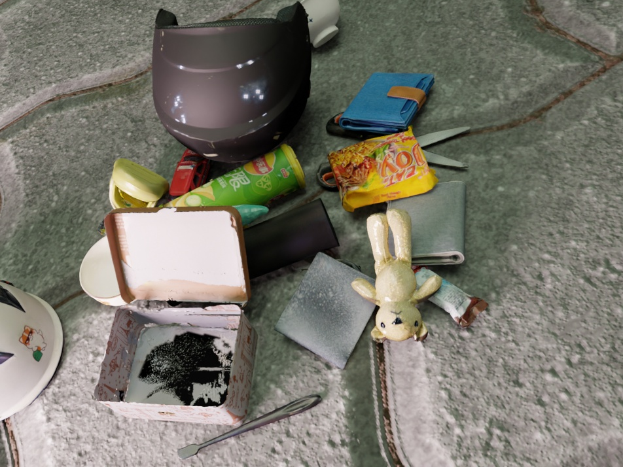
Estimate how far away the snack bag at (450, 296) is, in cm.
72.0
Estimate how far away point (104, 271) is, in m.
0.832
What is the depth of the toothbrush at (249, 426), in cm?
70.5
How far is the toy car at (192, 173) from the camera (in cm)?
94.7
